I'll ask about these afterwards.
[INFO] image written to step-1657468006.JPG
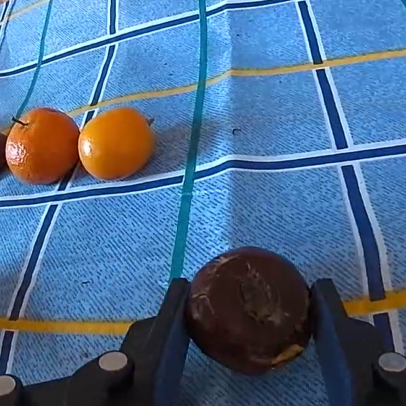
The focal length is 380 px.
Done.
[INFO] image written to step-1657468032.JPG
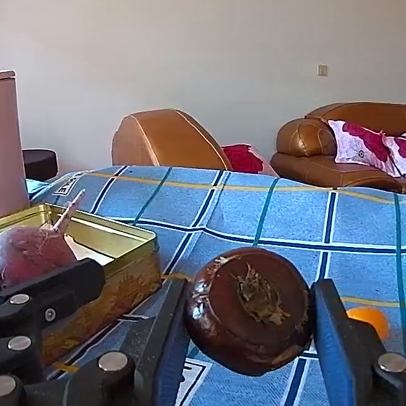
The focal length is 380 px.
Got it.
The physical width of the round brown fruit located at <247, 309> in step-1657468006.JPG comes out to 3.5 centimetres.
